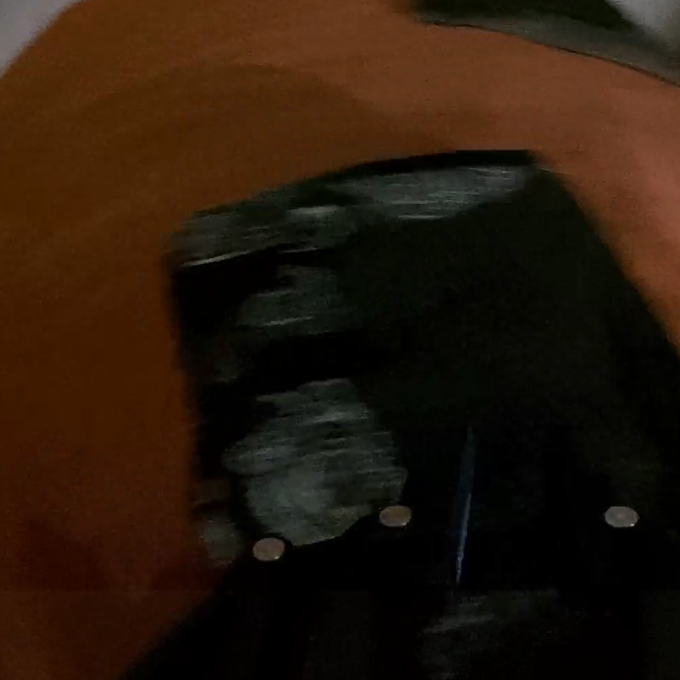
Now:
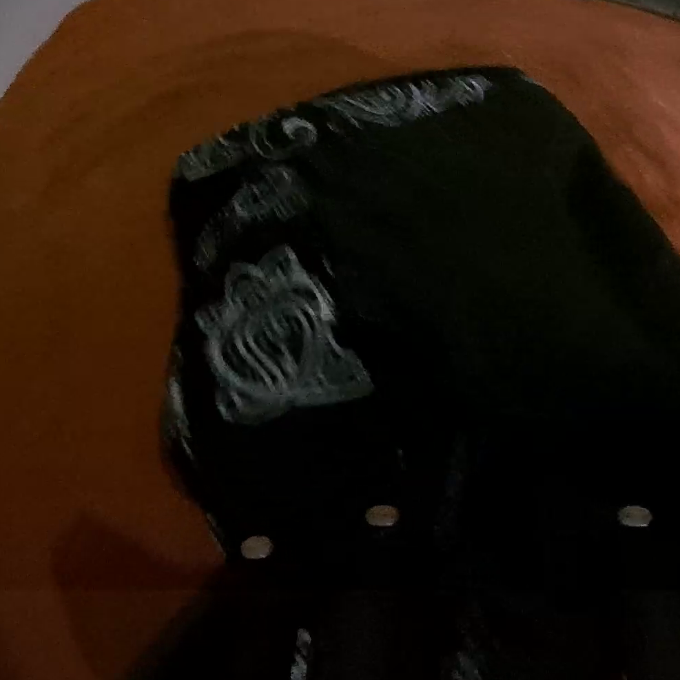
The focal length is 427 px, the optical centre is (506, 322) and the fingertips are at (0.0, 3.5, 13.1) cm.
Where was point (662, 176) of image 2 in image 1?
[661, 267]
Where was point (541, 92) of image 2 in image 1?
[558, 179]
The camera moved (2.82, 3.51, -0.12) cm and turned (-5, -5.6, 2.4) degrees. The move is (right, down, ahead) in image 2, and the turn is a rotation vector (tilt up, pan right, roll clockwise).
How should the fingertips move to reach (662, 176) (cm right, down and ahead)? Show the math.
In image 1: (661, 267)
Lens distortion: too large to triangulate
Depth by eye ≈ 27.9 cm
Right of the camera ≈ 11.2 cm
Down from the camera ≈ -10.5 cm
From the fingertips = (right, down, depth) − fingertips = (11.2, -10.5, 27.9) − (0.0, 3.5, 13.1) = (11.2, -14.0, 14.8) cm
Would the fingertips close on that exact spot? no
